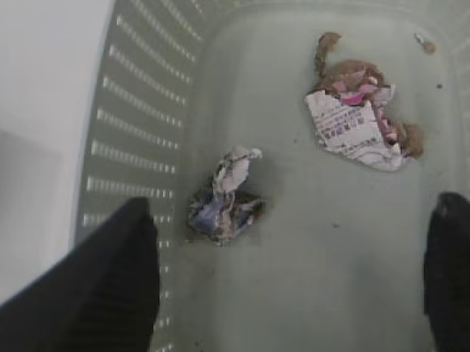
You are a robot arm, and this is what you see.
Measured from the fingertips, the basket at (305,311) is 16.1 centimetres away.
